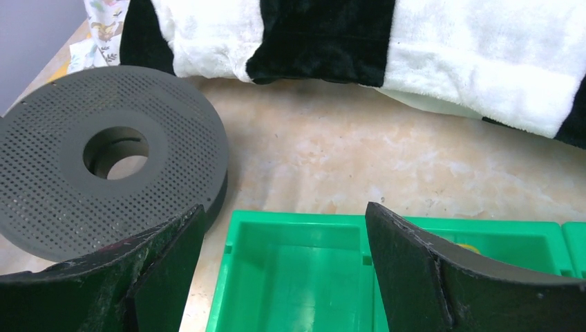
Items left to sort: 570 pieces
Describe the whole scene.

A dark grey, perforated disc with a round hole in its middle rests on a light, speckled surface, with black-and-white fuzzy fabric along the top. Bright green open containers are at the bottom and right, and two black gripper fingers reach in from the lower edge.

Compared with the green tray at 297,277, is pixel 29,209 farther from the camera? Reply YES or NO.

NO.

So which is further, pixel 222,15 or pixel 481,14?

Farther: pixel 222,15

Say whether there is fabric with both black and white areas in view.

Yes, black-and-white fabric is in view.

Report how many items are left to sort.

570 pieces

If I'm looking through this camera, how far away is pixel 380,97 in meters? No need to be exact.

0.38 m or so.

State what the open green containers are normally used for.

They are normally used for holding and sorting items.

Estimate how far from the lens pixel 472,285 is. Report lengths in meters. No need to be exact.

0.06 m from the camera.

